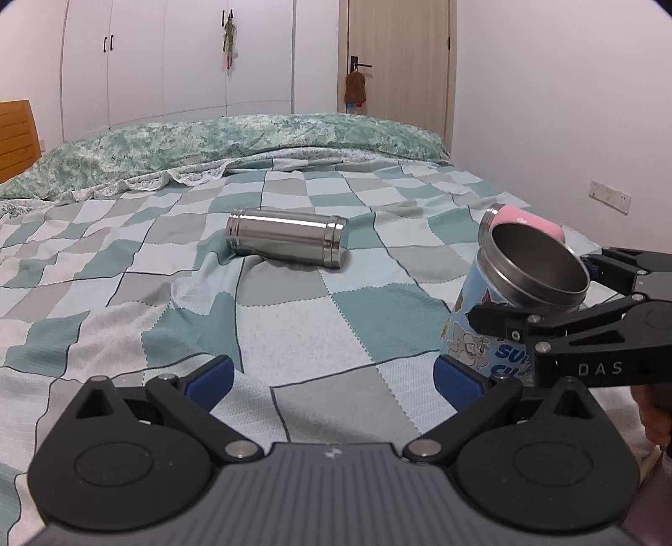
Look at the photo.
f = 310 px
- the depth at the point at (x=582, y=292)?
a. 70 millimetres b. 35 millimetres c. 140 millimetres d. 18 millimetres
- c
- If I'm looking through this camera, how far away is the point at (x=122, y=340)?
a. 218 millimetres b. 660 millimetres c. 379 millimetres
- a
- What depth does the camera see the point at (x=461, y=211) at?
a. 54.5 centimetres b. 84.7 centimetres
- a
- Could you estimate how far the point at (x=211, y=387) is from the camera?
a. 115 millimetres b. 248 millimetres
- a
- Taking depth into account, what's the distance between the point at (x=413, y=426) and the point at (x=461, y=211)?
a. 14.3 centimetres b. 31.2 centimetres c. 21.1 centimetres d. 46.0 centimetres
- d
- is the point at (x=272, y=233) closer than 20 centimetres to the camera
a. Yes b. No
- b
